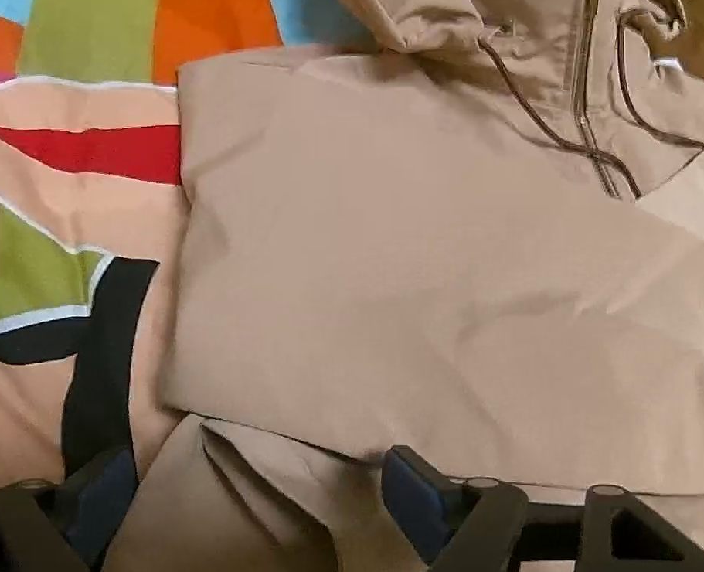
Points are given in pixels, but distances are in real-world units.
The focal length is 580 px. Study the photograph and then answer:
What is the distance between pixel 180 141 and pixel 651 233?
0.855 feet

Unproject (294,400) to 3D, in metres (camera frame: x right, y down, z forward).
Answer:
(-0.018, 0.036, 0.179)

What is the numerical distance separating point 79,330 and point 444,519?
148mm

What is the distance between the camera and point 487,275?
24.6 centimetres

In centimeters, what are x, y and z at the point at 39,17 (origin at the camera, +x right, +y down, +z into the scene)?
(-17.1, -15.8, 26.5)

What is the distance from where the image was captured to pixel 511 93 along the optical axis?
33.7 centimetres

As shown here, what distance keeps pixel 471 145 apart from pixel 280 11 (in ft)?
0.583

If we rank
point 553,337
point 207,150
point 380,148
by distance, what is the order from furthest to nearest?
point 380,148, point 207,150, point 553,337

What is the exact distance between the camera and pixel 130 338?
192mm

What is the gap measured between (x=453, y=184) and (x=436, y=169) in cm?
1.3

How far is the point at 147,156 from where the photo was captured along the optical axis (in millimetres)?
258

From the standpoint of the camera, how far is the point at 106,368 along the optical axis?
182 mm

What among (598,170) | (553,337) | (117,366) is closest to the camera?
(117,366)

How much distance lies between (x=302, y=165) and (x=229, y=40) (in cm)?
14.2

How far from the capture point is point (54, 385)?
0.566ft

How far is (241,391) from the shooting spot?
17.7 cm

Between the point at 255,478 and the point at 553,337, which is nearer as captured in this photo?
the point at 255,478

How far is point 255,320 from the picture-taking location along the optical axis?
198mm

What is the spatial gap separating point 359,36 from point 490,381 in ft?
0.849

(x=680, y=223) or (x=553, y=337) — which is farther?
(x=680, y=223)

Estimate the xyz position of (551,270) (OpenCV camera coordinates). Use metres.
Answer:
(0.094, -0.008, 0.258)

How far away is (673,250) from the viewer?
0.289 metres

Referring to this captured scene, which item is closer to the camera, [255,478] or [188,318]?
[255,478]
